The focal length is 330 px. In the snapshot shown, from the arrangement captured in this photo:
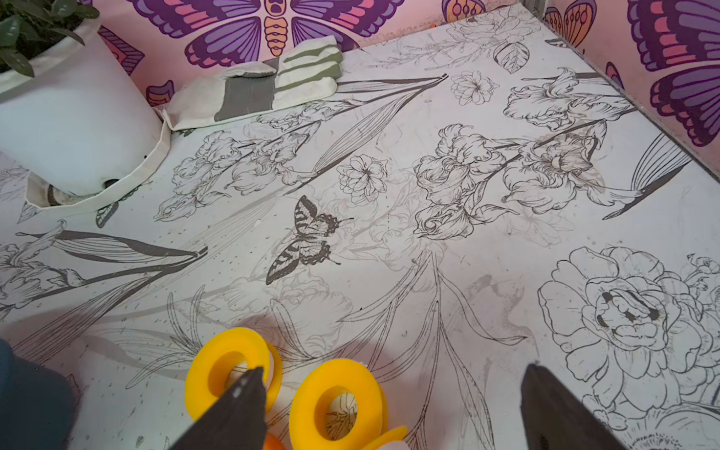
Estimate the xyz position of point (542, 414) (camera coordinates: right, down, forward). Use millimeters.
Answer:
(48, 45, 84)

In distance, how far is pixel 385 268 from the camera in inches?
11.19

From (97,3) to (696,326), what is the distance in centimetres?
69.7

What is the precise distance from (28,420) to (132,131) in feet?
0.90

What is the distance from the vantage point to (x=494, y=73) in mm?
388

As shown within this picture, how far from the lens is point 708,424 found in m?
0.18

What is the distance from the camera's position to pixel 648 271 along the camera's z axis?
0.23 m

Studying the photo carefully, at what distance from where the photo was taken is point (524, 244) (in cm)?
26.4

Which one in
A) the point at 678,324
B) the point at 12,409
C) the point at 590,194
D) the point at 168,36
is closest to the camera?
the point at 678,324

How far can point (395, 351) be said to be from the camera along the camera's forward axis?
247 millimetres

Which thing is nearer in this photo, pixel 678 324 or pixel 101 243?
pixel 678 324

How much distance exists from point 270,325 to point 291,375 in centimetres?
4.3

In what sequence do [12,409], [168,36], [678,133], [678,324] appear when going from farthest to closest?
[168,36]
[678,133]
[12,409]
[678,324]

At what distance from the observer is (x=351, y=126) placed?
39.3 centimetres

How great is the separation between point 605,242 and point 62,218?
562 millimetres

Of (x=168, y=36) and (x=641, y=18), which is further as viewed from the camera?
(x=168, y=36)

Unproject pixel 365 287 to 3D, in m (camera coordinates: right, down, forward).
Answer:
(0.007, 0.048, 0.279)

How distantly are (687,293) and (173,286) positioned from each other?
1.370ft

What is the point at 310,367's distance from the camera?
257mm

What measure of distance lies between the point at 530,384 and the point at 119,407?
304 mm

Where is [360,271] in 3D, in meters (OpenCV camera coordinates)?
(0.003, 0.036, 0.288)

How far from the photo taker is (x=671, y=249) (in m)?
0.23

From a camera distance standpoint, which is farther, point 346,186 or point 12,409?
point 346,186
